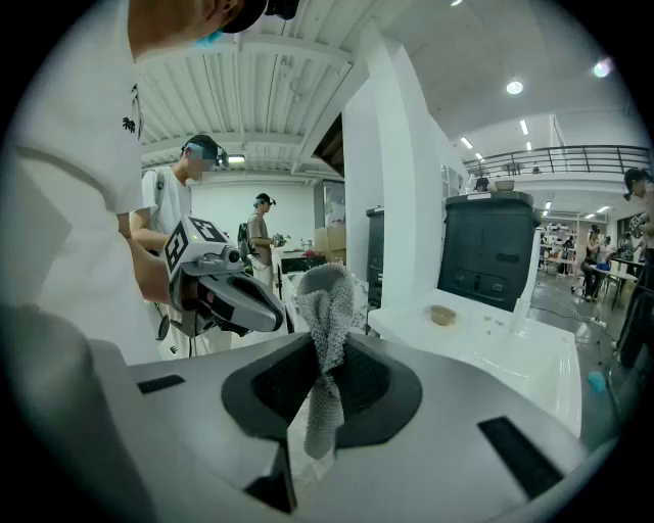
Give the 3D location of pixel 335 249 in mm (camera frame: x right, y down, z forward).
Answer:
(97, -90, 1837)

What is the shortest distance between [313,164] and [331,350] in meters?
3.629

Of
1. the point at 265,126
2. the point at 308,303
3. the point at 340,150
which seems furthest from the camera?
the point at 340,150

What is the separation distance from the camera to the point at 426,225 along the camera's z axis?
66.5 centimetres

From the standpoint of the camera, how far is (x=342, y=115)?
4.651 ft

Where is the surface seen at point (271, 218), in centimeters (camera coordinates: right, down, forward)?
(-121.5, -84.7, 318.0)

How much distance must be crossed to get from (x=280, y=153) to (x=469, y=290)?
336.6cm

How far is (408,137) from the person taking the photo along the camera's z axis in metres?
0.582

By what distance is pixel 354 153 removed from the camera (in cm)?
145.9

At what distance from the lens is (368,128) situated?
4.600 ft

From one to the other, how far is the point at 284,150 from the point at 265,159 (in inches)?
18.68

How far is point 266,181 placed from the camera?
10.170 ft

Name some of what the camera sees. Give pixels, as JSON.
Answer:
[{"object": "grey knitted cloth", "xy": [330, 305]}]

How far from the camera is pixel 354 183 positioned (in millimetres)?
1543

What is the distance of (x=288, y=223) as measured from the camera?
327.6 centimetres

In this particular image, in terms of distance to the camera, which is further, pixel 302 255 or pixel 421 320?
pixel 302 255

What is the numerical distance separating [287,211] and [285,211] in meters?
0.045

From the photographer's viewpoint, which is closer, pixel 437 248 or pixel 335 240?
pixel 437 248
